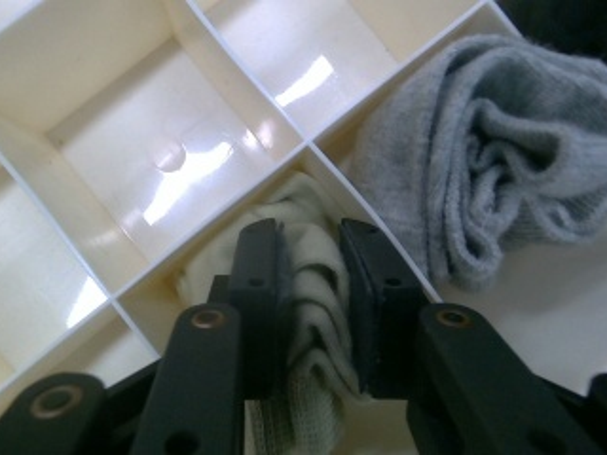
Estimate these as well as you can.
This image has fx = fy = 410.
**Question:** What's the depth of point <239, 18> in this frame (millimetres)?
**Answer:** approximately 141 millimetres

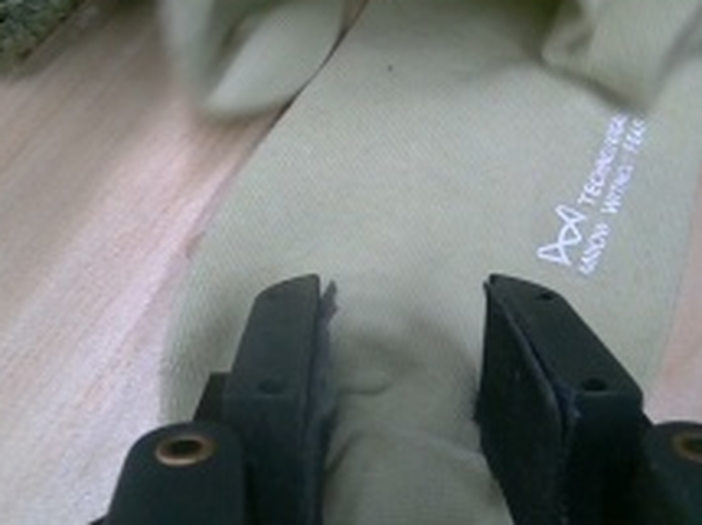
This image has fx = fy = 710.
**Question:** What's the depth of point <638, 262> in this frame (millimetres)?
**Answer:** approximately 114 millimetres

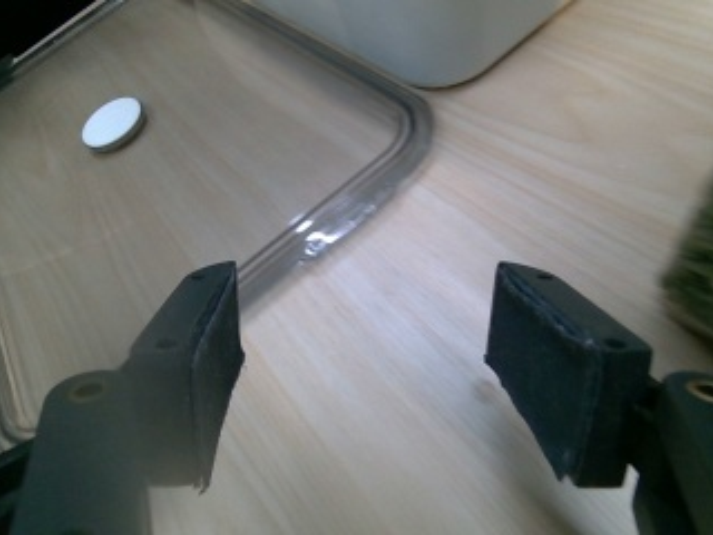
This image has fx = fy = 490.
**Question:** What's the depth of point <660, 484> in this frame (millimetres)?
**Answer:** approximately 65 millimetres

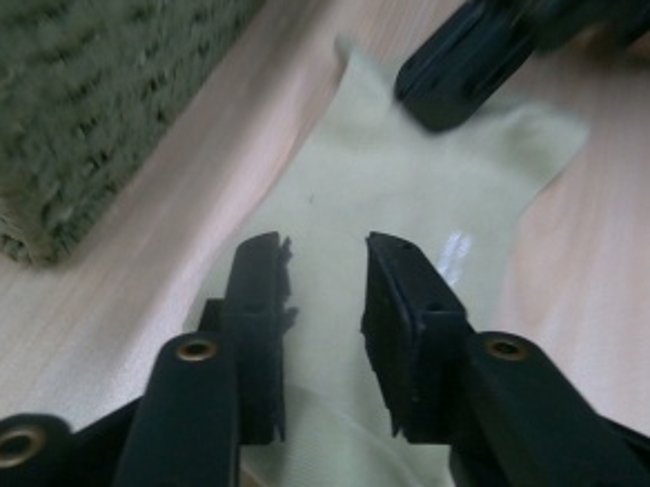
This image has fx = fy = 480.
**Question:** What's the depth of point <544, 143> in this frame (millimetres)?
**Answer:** approximately 193 millimetres

